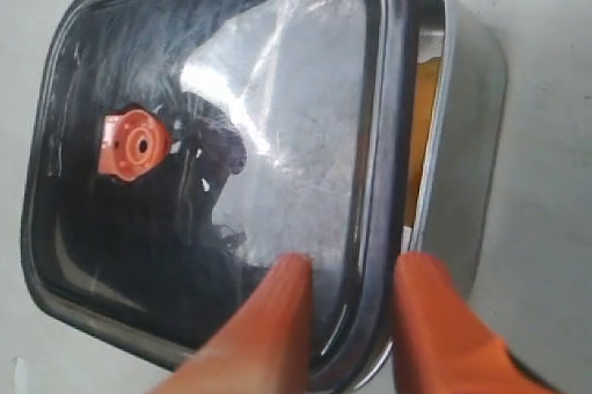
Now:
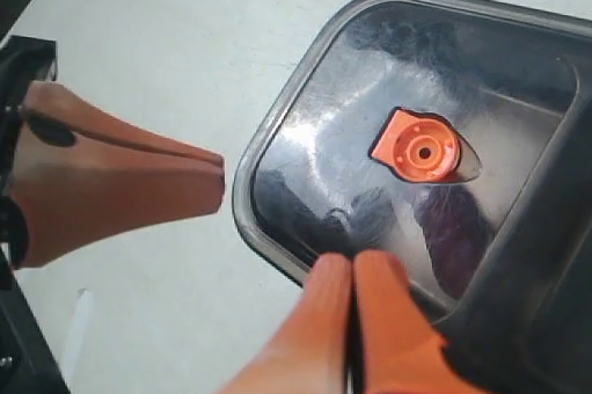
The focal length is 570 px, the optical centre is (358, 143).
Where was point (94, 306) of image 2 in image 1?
[27, 373]
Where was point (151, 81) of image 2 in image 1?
[15, 136]
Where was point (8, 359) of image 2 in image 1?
out of view
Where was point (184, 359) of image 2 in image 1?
out of view
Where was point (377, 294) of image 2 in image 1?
on the gripper
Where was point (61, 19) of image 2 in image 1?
out of view
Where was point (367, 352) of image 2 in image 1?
on the gripper
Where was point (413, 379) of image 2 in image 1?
on the gripper
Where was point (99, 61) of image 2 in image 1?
out of view
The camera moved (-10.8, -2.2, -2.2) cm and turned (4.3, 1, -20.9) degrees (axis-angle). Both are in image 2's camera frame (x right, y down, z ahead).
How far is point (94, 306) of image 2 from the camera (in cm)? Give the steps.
Match in image 1: (27, 373)
Lens distortion: small
Without the rotation = (27, 373) rotated by (-4.3, -1, 20.9) degrees = (-66, 284)
Shift in x = -66 − 94 = -160 px
Pixels from centre = -66 − 358 = -424 px
Depth = (focal length × move right − pixels from centre × move ahead) / shift = (570 × (-10.8) − (-424) × (-2.2)) / (-160) = (-6156 − 932.8) / (-160) = -7088.8 / (-160) = 44.3 cm
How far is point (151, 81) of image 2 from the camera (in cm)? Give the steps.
Match in image 1: (15, 136)
Lens distortion: small
Without the rotation = (15, 136) rotated by (-4.3, -1, 20.9) degrees = (21, 54)
Shift in x = 21 − 151 = -130 px
Pixels from centre = 21 − 358 = -337 px
Depth = (focal length × move right − pixels from centre × move ahead) / shift = (570 × (-10.8) − (-337) × (-2.2)) / (-130) = (-6156 − 741.4) / (-130) = -6897.4 / (-130) = 53.1 cm
